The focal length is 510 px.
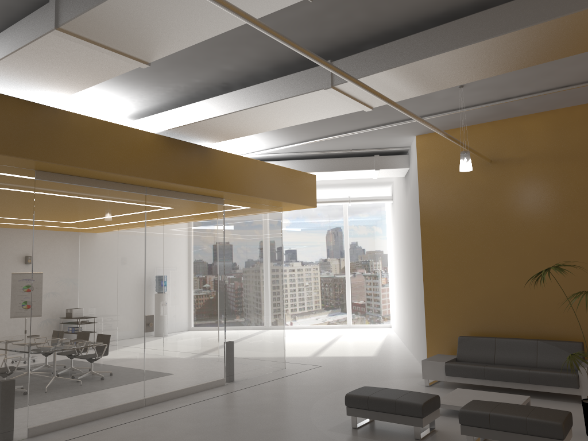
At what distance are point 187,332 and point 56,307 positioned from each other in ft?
7.52

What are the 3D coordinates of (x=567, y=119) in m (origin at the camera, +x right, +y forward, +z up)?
(4.47, 8.34, 1.65)

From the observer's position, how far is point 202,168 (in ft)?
26.8

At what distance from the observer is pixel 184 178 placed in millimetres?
7832

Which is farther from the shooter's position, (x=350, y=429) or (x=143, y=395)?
(x=143, y=395)

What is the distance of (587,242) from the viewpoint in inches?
317

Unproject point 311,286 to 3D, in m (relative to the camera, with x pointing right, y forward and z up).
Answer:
(0.61, 17.82, -2.32)

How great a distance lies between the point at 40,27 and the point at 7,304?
3278 mm

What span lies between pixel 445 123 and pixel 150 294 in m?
5.82

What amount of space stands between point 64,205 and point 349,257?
12196 mm

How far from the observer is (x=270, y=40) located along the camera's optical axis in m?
5.72

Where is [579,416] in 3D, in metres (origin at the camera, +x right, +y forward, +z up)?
(3.62, 6.46, -2.49)

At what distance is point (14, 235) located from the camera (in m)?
6.20

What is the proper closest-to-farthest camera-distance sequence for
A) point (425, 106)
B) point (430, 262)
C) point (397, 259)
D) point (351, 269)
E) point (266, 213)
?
point (425, 106)
point (430, 262)
point (266, 213)
point (397, 259)
point (351, 269)

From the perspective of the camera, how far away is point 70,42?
4.81 metres

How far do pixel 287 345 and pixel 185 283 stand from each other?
6.03 meters

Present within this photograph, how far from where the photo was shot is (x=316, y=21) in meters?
5.32

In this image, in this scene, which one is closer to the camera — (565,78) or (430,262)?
(565,78)

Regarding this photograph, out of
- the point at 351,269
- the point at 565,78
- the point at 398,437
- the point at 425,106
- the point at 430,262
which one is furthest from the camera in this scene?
the point at 351,269

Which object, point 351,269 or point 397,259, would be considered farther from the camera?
point 351,269

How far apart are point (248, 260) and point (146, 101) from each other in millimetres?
3524

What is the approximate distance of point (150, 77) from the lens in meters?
6.70

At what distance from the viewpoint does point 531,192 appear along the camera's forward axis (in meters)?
8.58
